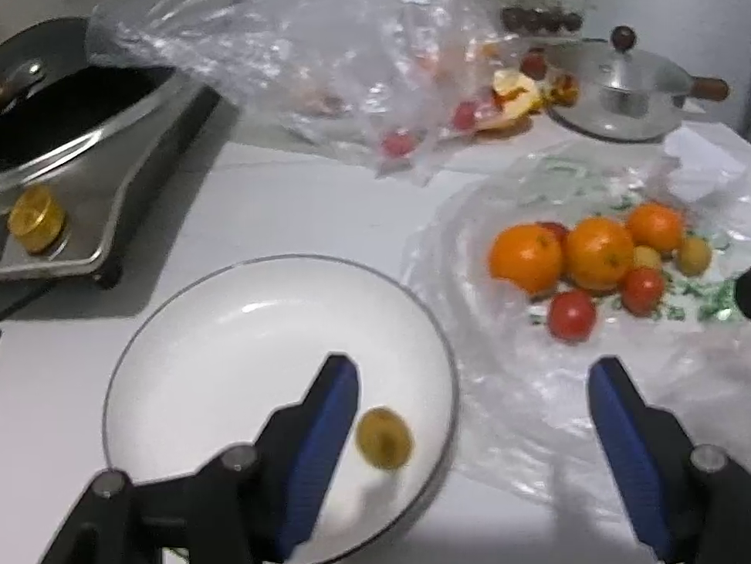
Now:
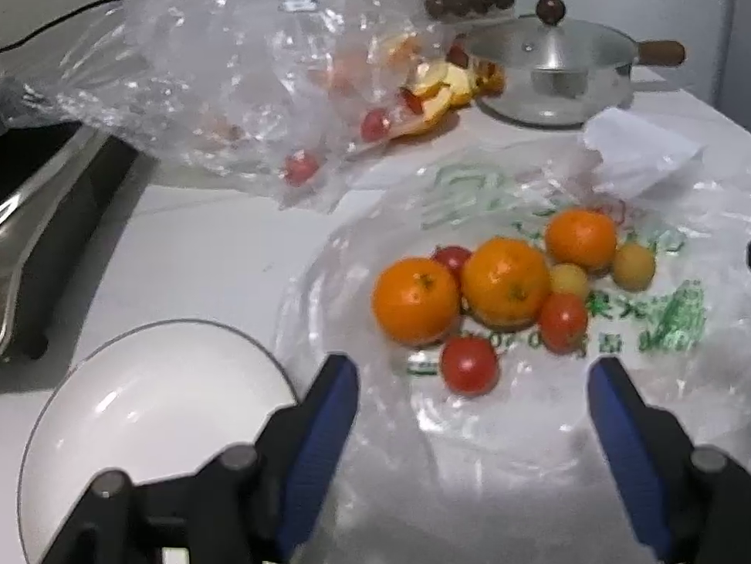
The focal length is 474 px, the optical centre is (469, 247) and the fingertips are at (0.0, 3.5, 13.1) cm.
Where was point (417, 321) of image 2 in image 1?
[532, 275]
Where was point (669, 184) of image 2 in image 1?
[721, 195]
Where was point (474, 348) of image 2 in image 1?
[578, 301]
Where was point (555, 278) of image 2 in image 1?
[636, 256]
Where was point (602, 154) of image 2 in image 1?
[681, 161]
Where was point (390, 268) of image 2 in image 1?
[507, 230]
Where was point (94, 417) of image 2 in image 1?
[211, 333]
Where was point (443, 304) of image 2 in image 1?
[553, 263]
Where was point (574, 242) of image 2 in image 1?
[651, 229]
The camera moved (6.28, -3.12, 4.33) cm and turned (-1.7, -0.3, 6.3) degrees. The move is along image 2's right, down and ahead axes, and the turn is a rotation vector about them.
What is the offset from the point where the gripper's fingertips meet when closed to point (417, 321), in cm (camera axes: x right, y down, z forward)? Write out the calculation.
Same point in image 1: (532, 275)
Lens distortion: small
With the camera's turn undone = (532, 275) rotated by (1.7, 0.3, -6.3) degrees = (536, 254)
Shift in x = 536 - 417 = 119 px
Pixels from centre = 536 - 469 = 67 px
Depth = (focal length · move right - pixels from centre · move ahead) / shift = (474 · 6.28 - 67 · 4.33) / 119 = (2976.72 - 290.11) / 119 = 2686.61 / 119 = 22.6 cm
Right of the camera = (x - centre x) · depth / focal length = (417 - 469) · 22.6 / 474 = -2.5 cm
Down from the camera = (y - centre y) · depth / focal length = (321 - 247) · 22.6 / 474 = 3.5 cm
Offset = (right, down, depth) - fingertips = (-2.5, 3.5, 22.6) - (0.0, 3.5, 13.1) = (-2.5, 0.0, 9.5) cm
Between the fingers? no
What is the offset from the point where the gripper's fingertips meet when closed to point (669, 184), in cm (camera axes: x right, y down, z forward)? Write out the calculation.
Same point in image 1: (721, 195)
Lens distortion: too large to triangulate
Depth by eye ≈ 27.8 cm
Right of the camera ≈ 12.6 cm
Down from the camera ≈ -4.0 cm
Offset = (right, down, depth) - fingertips = (12.6, -4.0, 27.8) - (0.0, 3.5, 13.1) = (12.6, -7.5, 14.7) cm
Between the fingers? no
